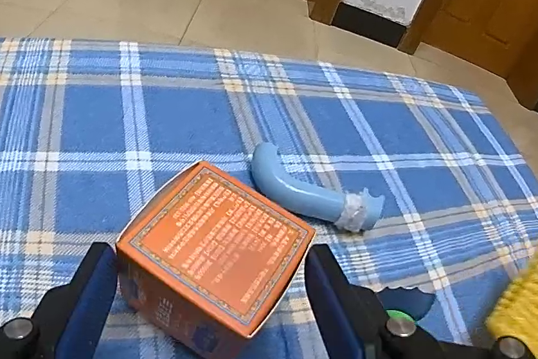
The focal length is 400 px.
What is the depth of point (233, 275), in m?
0.11
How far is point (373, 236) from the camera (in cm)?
19.8
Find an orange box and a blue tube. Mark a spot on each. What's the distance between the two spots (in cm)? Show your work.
Orange box: at (211, 256), depth ≈ 10.9 cm
Blue tube: at (353, 212), depth ≈ 18.5 cm
Offset in the image plane ≈ 6.9 cm
Depth offset = 18.5 − 10.9 = 7.6 cm
Straight-line distance = √(offset in the image plane² + depth offset²) = √(6.9² + 7.6²) = 10.3 cm
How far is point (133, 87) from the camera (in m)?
0.24
